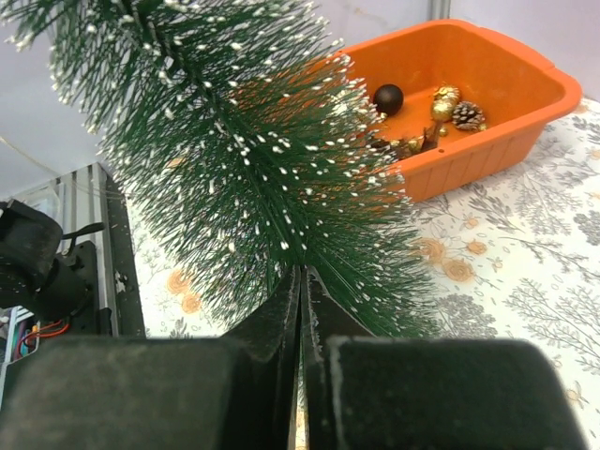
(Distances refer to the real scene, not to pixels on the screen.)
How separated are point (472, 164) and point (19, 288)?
510 mm

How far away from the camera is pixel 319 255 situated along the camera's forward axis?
0.501 feet

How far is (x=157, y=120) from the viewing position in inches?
5.16

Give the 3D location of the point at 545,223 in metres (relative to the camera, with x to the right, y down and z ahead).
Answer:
(0.280, -0.006, 0.421)

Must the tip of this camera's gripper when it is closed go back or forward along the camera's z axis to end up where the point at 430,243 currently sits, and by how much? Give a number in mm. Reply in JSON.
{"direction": "forward", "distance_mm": 283}

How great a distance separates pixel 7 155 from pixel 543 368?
0.787 m

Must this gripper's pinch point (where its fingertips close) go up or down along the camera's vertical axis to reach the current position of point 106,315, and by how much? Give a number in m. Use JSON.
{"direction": "down", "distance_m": 0.087}

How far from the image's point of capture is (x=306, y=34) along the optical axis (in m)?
0.135

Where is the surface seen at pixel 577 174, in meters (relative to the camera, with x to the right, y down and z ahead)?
(0.345, -0.068, 0.457)

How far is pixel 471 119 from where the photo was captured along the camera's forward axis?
51.5 centimetres

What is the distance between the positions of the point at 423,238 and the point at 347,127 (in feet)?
1.044

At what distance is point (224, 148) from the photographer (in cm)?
13.7

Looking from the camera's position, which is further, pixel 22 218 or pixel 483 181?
pixel 483 181

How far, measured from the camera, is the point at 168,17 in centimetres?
12.1

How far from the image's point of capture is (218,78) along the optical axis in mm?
130

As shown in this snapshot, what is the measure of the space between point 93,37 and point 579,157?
1.836 feet

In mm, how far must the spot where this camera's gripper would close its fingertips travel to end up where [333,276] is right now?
15

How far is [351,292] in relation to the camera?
0.161m

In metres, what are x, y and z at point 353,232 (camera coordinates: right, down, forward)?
(0.022, 0.002, 0.162)

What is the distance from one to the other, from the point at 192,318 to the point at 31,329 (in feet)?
0.723

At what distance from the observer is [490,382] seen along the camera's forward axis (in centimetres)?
3.1

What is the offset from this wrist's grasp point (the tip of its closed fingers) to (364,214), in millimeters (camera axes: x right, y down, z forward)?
(29, -26, 14)

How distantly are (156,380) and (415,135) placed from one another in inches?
22.45

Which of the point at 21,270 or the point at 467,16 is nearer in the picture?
the point at 21,270

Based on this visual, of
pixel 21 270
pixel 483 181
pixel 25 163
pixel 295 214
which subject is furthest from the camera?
pixel 25 163

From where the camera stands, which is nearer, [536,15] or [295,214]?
[295,214]

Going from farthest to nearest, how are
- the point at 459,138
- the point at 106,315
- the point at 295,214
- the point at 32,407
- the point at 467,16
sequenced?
the point at 467,16 → the point at 459,138 → the point at 106,315 → the point at 295,214 → the point at 32,407
